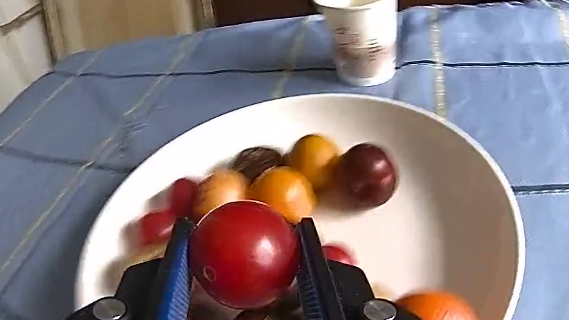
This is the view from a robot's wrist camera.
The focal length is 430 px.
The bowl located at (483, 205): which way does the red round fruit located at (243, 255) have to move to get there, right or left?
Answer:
right
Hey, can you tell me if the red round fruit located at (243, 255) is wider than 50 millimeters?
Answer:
No
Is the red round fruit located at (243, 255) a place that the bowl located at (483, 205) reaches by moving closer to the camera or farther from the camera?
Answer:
closer
